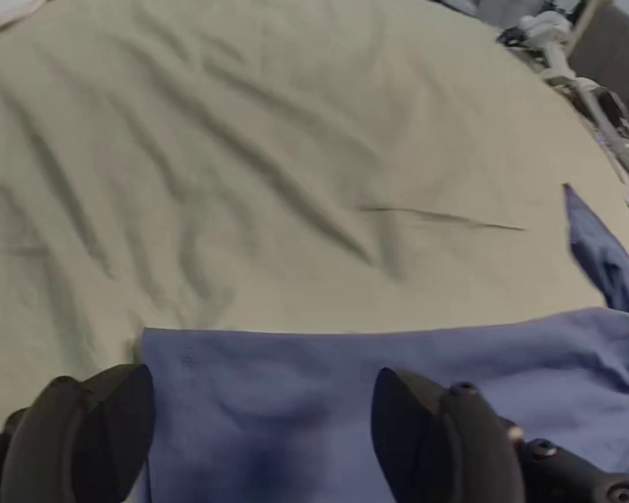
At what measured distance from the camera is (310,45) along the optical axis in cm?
30.3

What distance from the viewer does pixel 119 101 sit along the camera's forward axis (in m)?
0.189

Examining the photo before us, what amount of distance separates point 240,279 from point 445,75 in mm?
387

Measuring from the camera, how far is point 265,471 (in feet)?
0.363

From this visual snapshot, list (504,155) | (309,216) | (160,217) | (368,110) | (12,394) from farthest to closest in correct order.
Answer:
(504,155) > (368,110) > (309,216) > (160,217) > (12,394)

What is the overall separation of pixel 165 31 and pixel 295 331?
0.316 metres

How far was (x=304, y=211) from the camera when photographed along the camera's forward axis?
7.24 inches

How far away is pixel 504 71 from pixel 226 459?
0.700m

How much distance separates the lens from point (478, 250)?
214 mm

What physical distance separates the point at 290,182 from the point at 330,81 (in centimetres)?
14.1

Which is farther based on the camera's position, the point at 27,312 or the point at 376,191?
the point at 376,191

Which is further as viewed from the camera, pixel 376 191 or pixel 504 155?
pixel 504 155

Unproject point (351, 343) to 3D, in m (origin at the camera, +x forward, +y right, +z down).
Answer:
(0.150, 0.018, 0.044)

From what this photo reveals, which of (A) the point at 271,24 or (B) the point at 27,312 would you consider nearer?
(B) the point at 27,312

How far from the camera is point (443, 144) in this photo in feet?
0.879

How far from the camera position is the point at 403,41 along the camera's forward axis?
39.6 centimetres

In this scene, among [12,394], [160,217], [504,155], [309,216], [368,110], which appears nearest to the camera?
[12,394]

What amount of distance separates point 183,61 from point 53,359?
24.9cm

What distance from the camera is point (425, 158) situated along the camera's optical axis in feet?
0.814

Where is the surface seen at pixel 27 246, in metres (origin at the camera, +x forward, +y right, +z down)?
(0.123, -0.146, 0.000)

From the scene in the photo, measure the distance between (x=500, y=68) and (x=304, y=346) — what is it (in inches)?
25.43

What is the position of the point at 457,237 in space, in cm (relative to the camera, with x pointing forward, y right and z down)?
(21.2, 9.8, -0.8)

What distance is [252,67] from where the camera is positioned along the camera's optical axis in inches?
9.82
